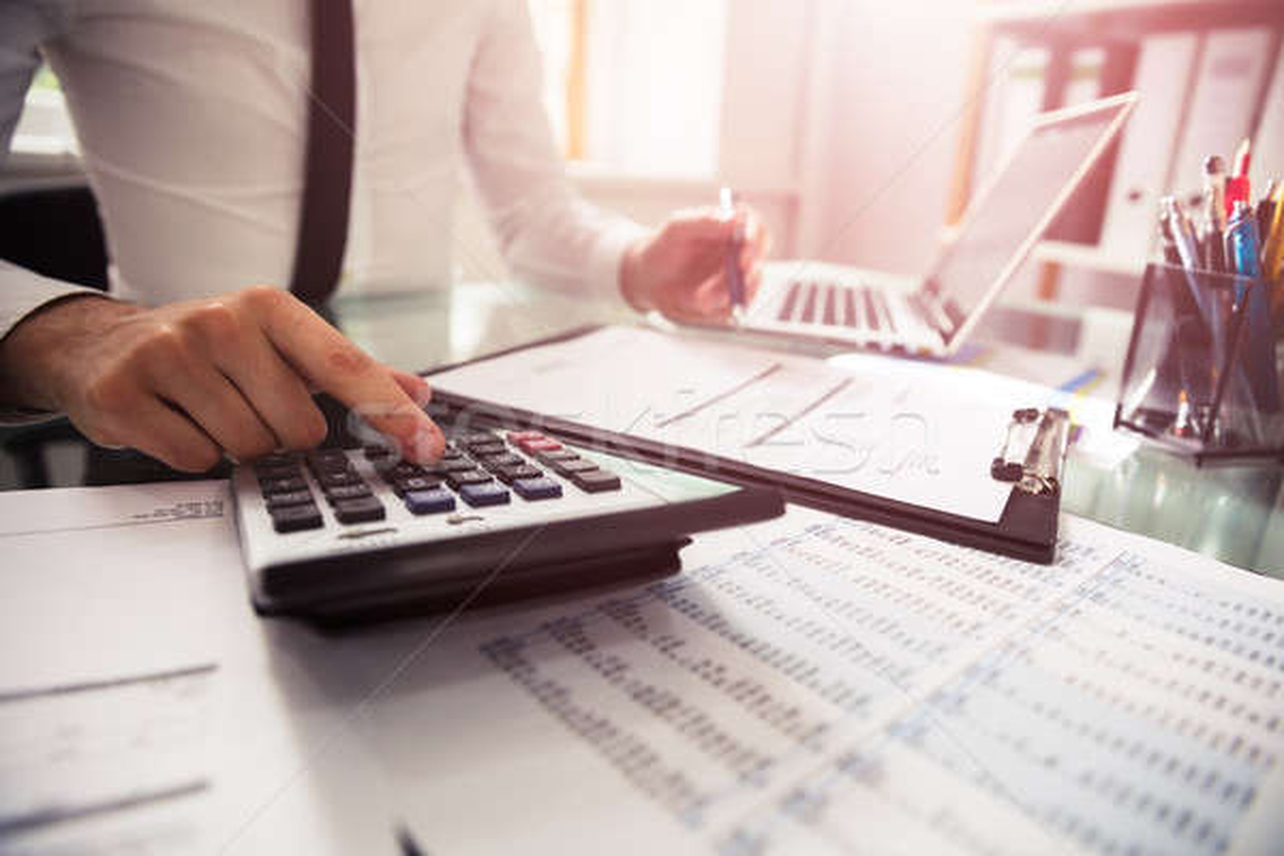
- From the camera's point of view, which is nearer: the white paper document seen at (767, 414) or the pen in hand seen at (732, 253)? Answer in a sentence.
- Of the white paper document seen at (767, 414) and the pen in hand seen at (732, 253), the lower depth value goes to the white paper document.
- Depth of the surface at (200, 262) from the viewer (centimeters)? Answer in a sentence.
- Along the camera's viewing axis, the surface at (200, 262) is 57.6 centimeters out.
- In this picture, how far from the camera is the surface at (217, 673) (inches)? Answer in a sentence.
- The surface at (217, 673) lies at roughly 8.6 inches from the camera.
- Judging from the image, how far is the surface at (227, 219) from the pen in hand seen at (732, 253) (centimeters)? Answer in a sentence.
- The vector from the surface at (227, 219) to the pen in hand seen at (732, 253) has a length of 32.3 centimeters.
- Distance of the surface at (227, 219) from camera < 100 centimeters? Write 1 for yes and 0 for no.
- 1
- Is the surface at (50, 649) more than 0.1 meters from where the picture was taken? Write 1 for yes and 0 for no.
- 1
